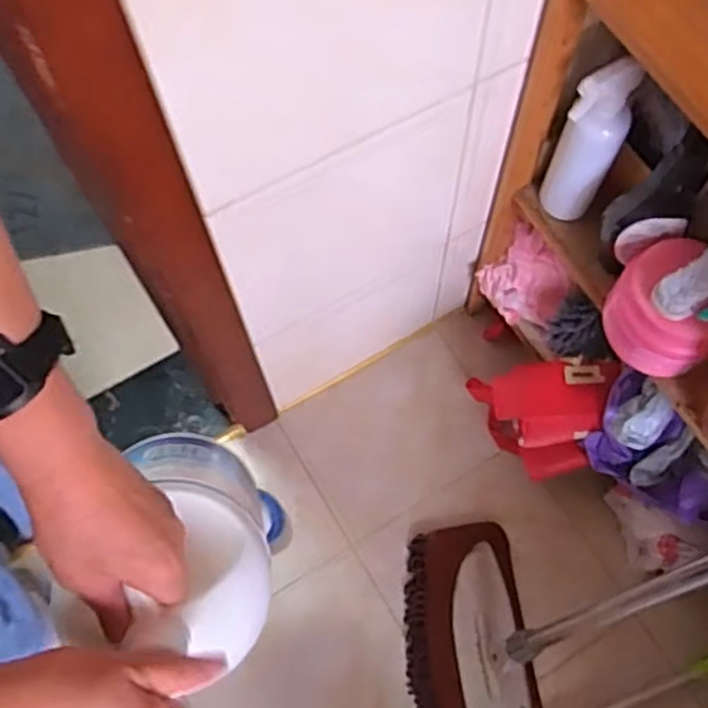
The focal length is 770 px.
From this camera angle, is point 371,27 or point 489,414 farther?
point 489,414

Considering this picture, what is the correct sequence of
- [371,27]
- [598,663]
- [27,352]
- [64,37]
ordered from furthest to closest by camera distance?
[598,663] > [371,27] > [64,37] > [27,352]

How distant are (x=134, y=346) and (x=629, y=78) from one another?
0.803m

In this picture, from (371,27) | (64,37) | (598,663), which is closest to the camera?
(64,37)

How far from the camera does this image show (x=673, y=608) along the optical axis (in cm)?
105.4

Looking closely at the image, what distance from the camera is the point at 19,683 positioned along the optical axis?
39.0 cm

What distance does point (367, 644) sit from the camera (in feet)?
3.567

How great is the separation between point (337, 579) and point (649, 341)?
1.904 feet

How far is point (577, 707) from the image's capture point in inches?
41.30

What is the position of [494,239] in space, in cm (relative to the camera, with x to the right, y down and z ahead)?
(19.8, -16.2, 107.5)

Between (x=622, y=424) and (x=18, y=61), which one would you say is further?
(x=622, y=424)

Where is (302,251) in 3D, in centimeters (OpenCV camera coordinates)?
(-5.5, -11.0, 83.2)

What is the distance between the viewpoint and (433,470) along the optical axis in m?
1.164

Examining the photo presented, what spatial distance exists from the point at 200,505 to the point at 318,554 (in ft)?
2.028

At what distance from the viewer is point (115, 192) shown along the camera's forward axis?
62.3cm

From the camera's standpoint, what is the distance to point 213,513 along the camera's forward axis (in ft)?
1.788

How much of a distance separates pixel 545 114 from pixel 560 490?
578mm

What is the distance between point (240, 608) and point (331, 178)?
1.348ft

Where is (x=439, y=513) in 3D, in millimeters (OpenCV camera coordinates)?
(129, 239, 1141)

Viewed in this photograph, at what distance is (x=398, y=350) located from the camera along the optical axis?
1230mm

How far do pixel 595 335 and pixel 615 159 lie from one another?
26.7 cm

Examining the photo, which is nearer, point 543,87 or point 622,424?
point 543,87

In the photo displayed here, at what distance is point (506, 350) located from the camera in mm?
1198
